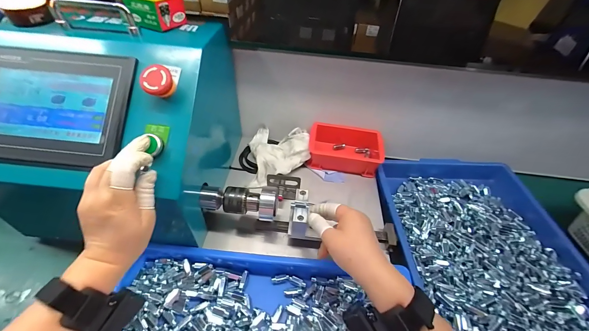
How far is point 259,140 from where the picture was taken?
0.584 m

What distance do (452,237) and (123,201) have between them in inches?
19.15

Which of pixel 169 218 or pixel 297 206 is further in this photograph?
pixel 169 218

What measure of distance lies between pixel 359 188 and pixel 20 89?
53.7 centimetres

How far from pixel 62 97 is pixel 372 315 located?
0.472 meters

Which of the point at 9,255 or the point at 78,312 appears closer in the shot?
the point at 78,312

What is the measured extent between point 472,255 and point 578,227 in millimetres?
227

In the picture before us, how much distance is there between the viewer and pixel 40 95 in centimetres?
33.5

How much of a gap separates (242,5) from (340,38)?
845mm

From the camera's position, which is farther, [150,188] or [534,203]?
[534,203]

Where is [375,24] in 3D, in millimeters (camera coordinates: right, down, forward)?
(715, -1241, 2315)

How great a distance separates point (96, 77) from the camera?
0.337 meters

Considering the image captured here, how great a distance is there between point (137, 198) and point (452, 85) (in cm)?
104.5

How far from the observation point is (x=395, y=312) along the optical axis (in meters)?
0.274

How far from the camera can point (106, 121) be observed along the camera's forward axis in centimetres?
32.9

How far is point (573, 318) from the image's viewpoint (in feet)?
1.179

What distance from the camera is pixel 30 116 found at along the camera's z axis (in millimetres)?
327

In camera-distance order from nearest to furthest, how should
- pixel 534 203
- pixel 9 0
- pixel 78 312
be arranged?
pixel 78 312 < pixel 9 0 < pixel 534 203

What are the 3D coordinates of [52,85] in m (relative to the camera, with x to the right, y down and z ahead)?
(-0.313, -0.104, 0.339)

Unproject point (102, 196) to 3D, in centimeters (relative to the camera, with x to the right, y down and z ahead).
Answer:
(-19.7, 3.2, 26.9)

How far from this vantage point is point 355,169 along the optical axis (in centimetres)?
54.5

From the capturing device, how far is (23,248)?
1.416ft

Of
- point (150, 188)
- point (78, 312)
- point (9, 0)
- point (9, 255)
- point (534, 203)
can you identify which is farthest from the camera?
point (534, 203)
